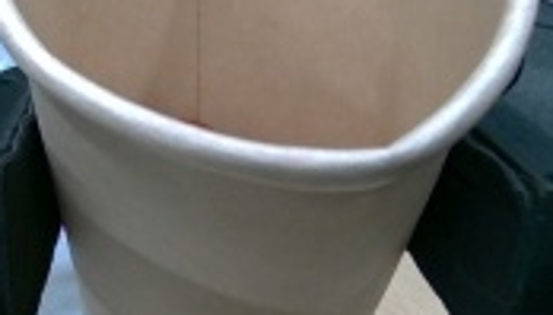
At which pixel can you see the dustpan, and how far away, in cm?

not found

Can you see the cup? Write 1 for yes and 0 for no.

1

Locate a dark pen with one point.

dark pen not visible

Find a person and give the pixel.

person not found

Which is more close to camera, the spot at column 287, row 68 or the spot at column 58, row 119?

the spot at column 58, row 119

